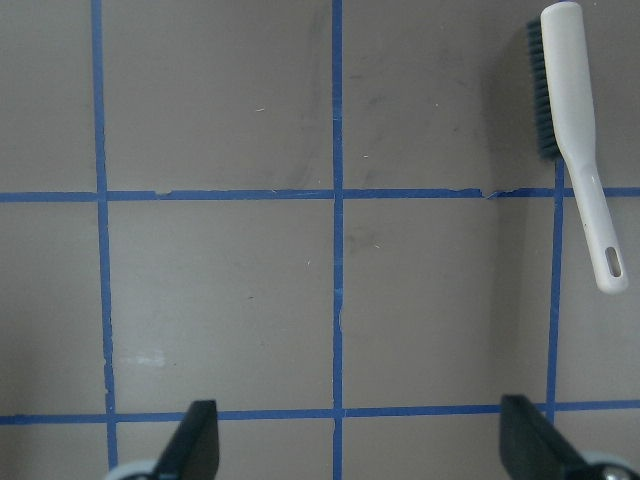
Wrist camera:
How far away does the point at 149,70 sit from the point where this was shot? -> Somewhere near 18.4 in.
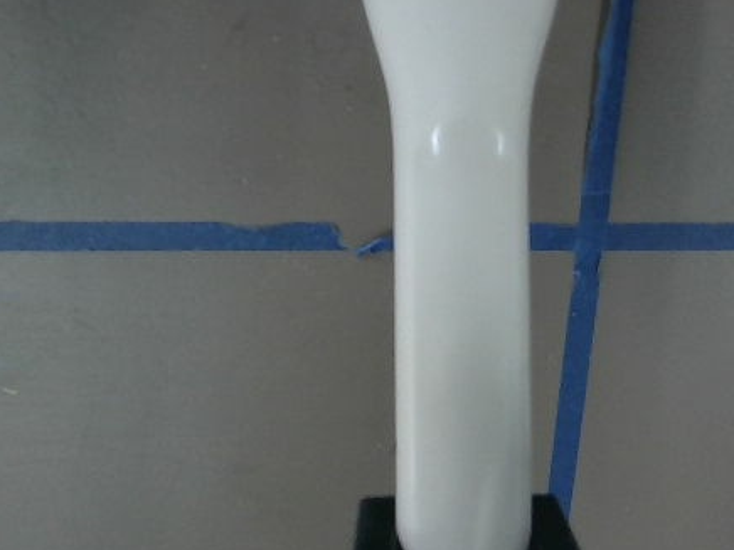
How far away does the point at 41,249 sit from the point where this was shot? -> Somewhere near 10.1 in.
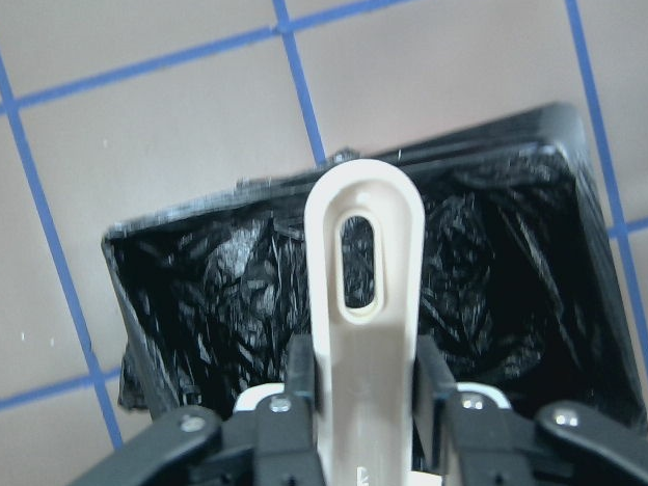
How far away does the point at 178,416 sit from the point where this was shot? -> Somewhere near 4.1 in.
